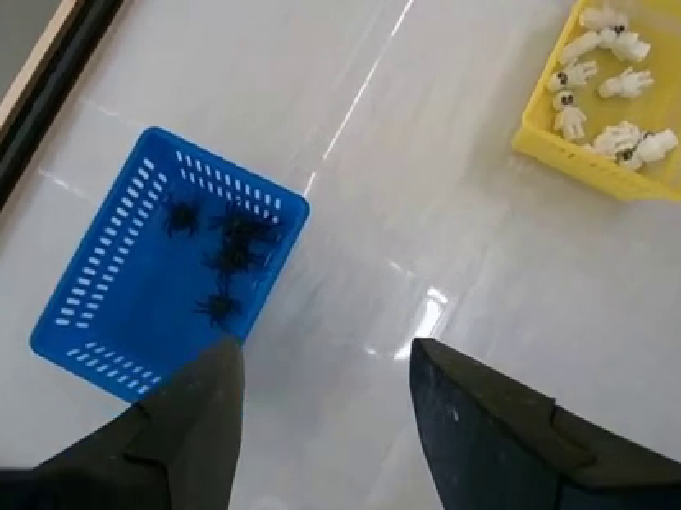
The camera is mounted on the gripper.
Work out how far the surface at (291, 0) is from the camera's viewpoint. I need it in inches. 15.7 in.
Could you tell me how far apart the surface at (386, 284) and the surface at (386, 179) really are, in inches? Roughly 2.9 in in a straight line.
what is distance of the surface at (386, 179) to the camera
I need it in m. I'd estimate 0.385 m.
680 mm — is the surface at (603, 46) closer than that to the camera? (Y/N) Y.
